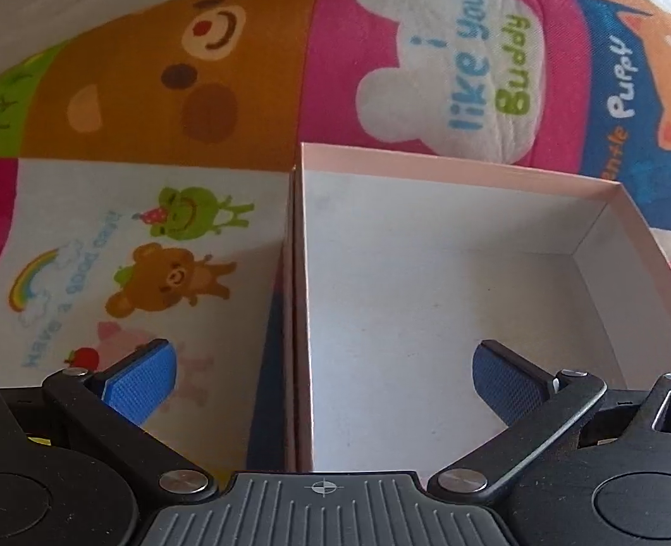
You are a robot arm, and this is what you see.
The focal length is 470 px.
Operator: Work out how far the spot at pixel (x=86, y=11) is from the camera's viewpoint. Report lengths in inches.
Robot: 23.8 inches.
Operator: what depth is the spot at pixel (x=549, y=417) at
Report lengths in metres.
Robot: 0.080 metres.
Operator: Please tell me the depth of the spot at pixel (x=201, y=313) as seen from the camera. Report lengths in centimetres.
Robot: 22.9 centimetres.
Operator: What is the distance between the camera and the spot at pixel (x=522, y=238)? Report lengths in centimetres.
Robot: 26.3 centimetres.
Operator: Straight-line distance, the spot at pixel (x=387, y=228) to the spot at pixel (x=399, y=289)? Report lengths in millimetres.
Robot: 33 millimetres.
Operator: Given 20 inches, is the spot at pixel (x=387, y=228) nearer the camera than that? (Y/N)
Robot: Y.
